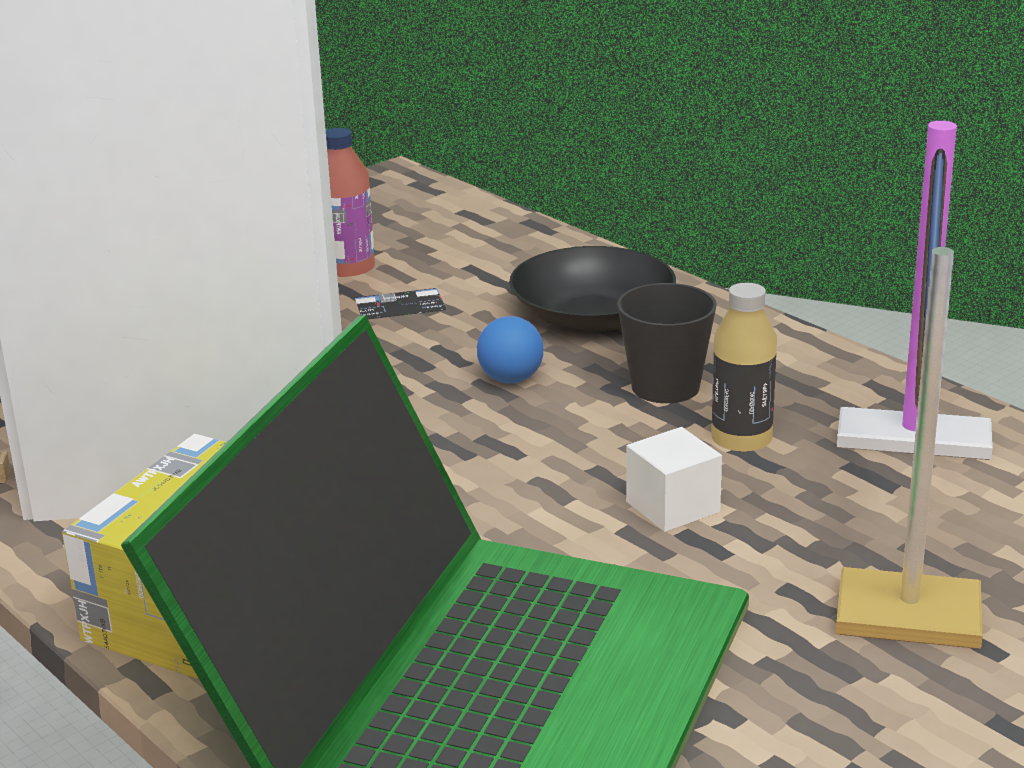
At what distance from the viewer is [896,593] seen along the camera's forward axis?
1.29 metres

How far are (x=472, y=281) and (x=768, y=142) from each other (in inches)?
80.33

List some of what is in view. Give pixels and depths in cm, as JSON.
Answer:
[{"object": "ball", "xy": [510, 349], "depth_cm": 159.5}, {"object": "cup", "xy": [666, 348], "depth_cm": 155.5}]

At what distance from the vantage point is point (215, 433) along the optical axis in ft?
4.67

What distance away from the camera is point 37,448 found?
141.3 cm

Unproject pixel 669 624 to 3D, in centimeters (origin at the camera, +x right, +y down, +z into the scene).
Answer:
(11.4, 17.4, 127.4)

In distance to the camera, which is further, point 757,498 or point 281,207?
point 757,498

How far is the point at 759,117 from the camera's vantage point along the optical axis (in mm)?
3730

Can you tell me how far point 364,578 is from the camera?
4.073 ft

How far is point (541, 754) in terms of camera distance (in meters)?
1.15

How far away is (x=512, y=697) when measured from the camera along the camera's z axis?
3.945 ft

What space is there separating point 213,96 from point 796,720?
611mm

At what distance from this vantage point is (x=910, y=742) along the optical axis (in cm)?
116.9

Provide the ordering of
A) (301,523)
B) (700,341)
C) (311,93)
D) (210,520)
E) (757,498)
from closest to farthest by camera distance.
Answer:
(210,520) < (301,523) < (311,93) < (757,498) < (700,341)

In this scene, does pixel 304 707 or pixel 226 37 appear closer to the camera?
pixel 304 707

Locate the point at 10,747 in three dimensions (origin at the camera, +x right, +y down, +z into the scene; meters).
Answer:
(-0.741, 0.537, 2.599)

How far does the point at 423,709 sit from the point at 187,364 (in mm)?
366

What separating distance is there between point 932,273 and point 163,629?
1.920 feet
